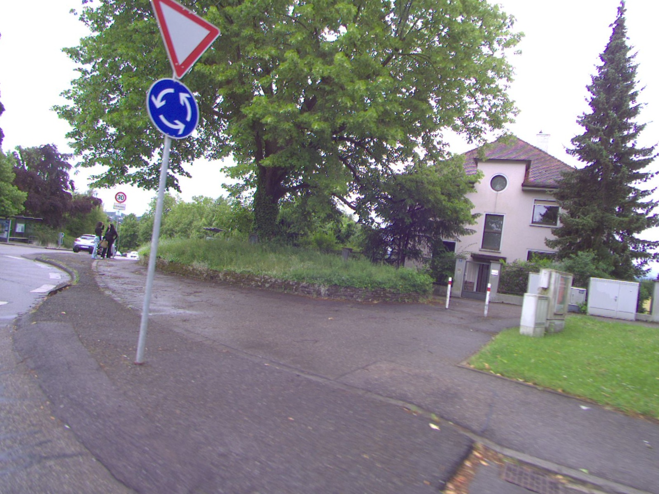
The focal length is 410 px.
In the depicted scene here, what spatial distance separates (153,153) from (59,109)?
2.99m

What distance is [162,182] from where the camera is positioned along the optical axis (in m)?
12.6

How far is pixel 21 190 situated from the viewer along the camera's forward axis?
2044 inches

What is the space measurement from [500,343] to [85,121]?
14589mm

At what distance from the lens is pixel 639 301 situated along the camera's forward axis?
16.4m

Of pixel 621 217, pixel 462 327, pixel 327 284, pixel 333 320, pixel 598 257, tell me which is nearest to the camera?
pixel 333 320

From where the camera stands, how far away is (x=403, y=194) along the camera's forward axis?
714 inches

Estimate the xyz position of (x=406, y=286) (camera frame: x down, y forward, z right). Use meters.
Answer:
(1.19, 12.52, 2.40)

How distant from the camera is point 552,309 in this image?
897 centimetres

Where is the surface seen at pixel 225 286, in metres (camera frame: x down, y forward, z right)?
(1.19, 12.92, -3.21)

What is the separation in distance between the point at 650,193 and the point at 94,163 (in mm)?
23312

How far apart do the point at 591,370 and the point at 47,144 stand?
59129mm

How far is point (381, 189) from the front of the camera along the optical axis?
18844 millimetres

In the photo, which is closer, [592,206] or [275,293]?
[275,293]

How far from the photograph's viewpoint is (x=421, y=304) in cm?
1239

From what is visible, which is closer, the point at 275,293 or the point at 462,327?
the point at 462,327

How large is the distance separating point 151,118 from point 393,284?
9.13m

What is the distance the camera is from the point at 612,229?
17.6 metres

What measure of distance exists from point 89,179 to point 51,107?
2381mm

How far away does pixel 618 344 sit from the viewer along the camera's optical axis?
26.9ft

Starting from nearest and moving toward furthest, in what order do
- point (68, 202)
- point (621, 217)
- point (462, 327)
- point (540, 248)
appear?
point (462, 327) → point (621, 217) → point (540, 248) → point (68, 202)

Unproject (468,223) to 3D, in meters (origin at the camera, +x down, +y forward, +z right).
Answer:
(-1.18, 20.69, 7.24)

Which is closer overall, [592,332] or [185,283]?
[592,332]
